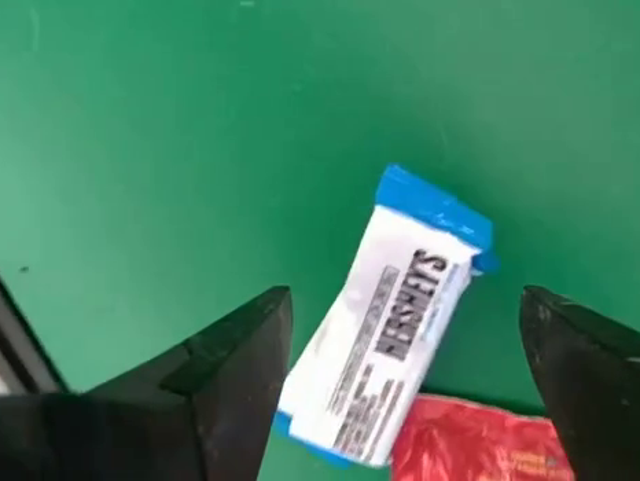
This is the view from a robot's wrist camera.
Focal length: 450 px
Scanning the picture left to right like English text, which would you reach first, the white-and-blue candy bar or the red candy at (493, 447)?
the white-and-blue candy bar
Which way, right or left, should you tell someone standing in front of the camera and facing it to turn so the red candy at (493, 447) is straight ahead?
left
